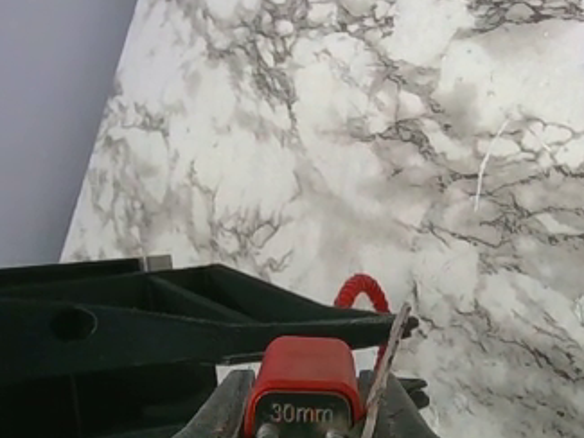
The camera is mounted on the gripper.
* **the surface at [318, 289] depth (from camera) (centimetres):** 39
* **point-to-point distance the surface at [489, 54]–the surface at [566, 183] (centimetres):** 8
* **the surface at [566, 183] z-depth (centimetres):** 27
* **camera-to-surface at [468, 146] distance (centimetres):** 32
* **measured depth of the surface at [489, 54] (centimetres):** 32
* **the surface at [568, 320] z-depth (centimetres):** 25
* **which farther the surface at [446, 329] vs the surface at [405, 22]:** surface at [405, 22]
* **distance between the surface at [446, 329] and the surface at [468, 146] (centimetres):** 8
